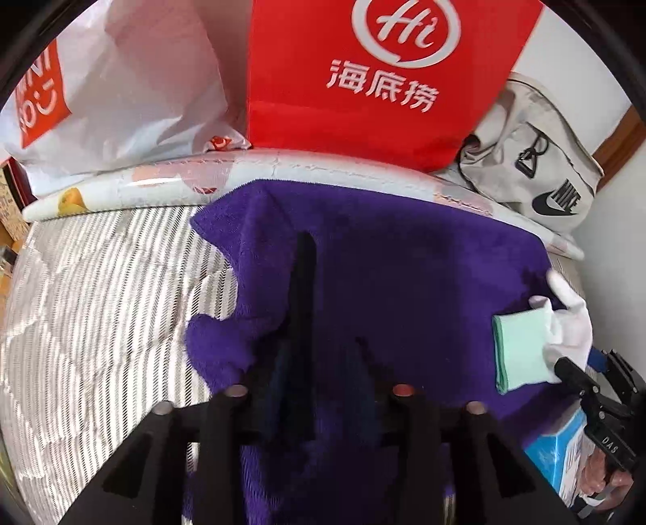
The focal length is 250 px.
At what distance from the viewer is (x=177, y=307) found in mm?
145

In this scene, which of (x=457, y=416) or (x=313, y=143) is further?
(x=313, y=143)

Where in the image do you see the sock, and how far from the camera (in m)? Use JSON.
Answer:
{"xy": [521, 347], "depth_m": 0.158}

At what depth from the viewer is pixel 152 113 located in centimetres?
11.7

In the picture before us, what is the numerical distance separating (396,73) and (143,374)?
0.946ft

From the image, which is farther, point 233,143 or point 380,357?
point 233,143

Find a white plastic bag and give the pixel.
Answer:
[133,81]

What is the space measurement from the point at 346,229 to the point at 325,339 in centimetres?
8.0

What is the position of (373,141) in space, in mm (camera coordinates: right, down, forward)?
(52, -133, 208)

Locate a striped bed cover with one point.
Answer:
(101, 303)

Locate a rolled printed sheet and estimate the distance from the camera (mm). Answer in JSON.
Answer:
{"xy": [162, 182], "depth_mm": 144}

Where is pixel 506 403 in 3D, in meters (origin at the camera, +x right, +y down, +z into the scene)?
(0.163, 0.108, 0.150)

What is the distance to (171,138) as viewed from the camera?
14.5cm

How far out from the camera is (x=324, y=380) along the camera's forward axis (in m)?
0.141

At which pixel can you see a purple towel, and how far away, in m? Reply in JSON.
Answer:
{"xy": [404, 275], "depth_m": 0.183}

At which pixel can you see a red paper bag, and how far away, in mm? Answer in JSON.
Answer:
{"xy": [363, 81], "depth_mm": 151}

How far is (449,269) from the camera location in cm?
19.6

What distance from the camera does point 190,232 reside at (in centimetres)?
16.8

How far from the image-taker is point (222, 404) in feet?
0.226

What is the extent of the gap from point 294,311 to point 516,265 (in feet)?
0.824

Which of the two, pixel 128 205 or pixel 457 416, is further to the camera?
pixel 128 205

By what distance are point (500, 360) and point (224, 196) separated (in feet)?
0.818

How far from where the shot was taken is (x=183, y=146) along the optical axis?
0.156m
